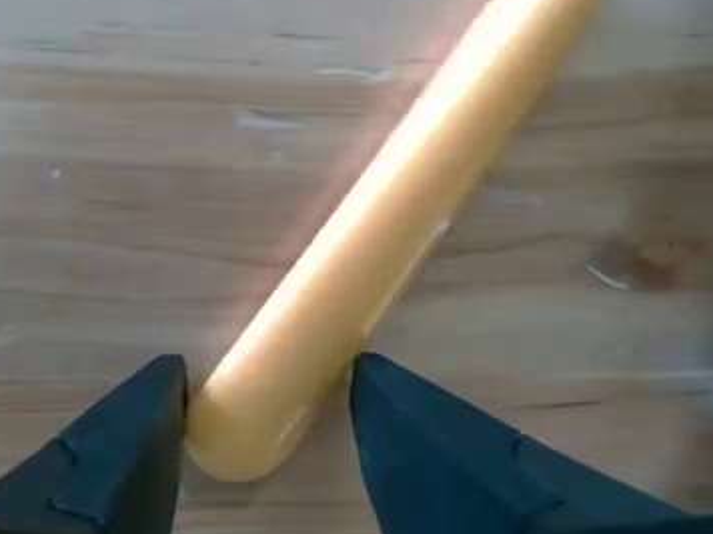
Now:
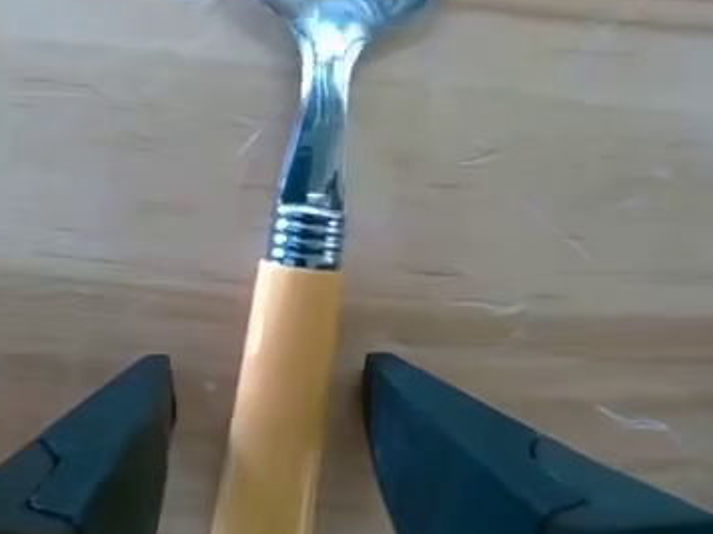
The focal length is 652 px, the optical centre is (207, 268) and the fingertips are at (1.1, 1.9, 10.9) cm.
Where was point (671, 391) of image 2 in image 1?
[544, 162]
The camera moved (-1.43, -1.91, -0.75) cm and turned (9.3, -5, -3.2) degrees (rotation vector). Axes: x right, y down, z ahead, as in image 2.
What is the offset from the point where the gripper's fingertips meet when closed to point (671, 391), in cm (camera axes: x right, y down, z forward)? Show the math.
Same point in image 1: (544, 162)
Lens distortion: small
Without the rotation = (544, 162) rotated by (-9.3, 5, 3.2) degrees = (618, 287)
Disparity in y = 287 - 391 = -104 px
Pixels from centre = 287 - 268 = 19 px
Depth = (focal length * move down - pixels from centre * move ahead) / disparity = (652 * (-1.91) - 19 * (-0.75)) / (-104) = (-1245.32 - (-14.25)) / (-104) = -1231.07 / (-104) = 11.8 cm
Right of the camera = (x - centre x) * depth / focal length = (671 - 207) * 11.8 / 652 = 8.4 cm
Down from the camera = (y - centre y) * depth / focal length = (391 - 268) * 11.8 / 652 = 2.2 cm
From the fingertips = (right, down, depth) - fingertips = (8.4, 2.2, 11.8) - (1.1, 1.9, 10.9) = (7.3, 0.3, 0.9) cm
Is that point where the fingertips would close? no
